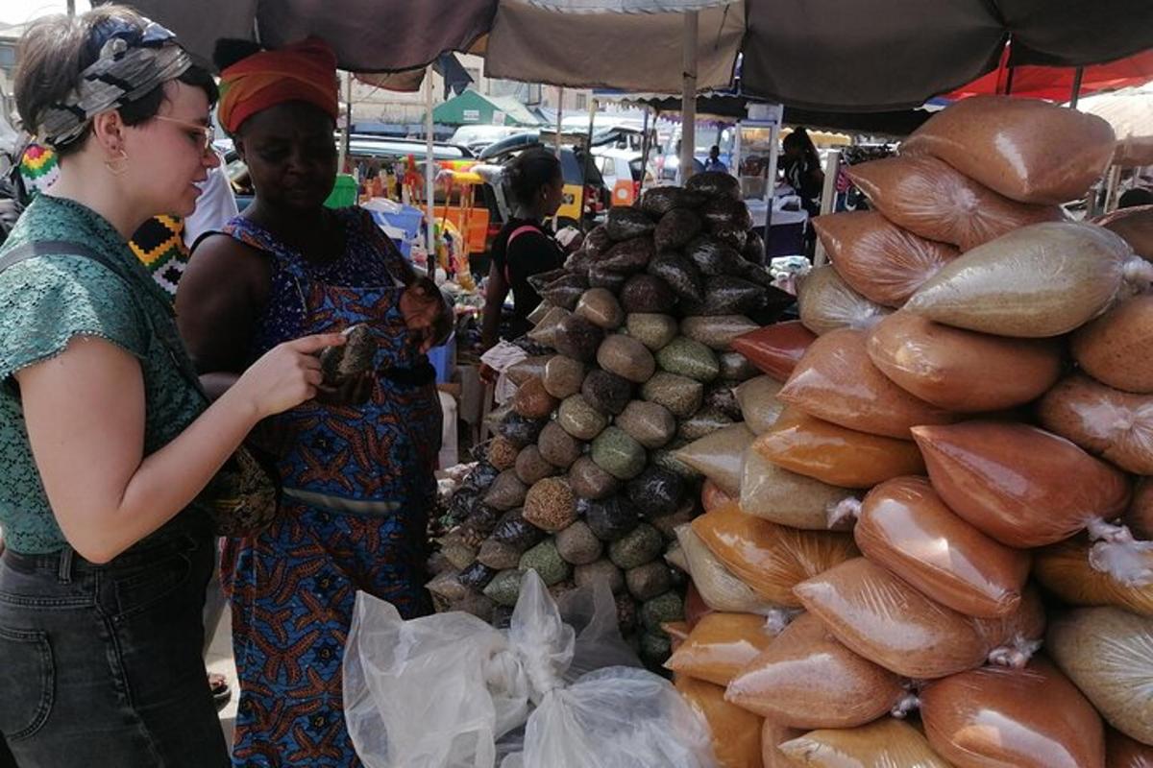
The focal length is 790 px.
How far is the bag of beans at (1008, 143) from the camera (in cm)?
120.5
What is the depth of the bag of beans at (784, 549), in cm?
136.8
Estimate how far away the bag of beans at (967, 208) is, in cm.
130.4
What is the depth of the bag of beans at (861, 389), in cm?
121.6
